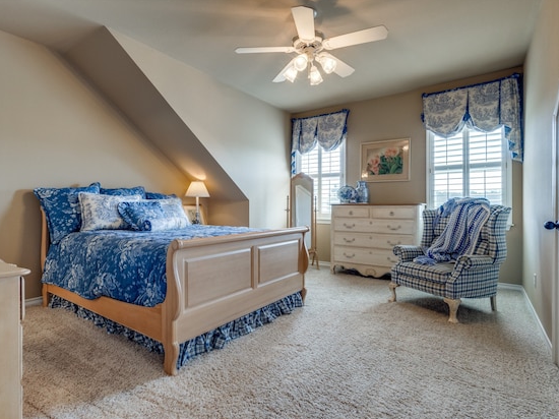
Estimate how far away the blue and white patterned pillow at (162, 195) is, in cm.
396.5
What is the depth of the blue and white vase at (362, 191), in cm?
456.2
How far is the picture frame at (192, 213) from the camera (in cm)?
462.9
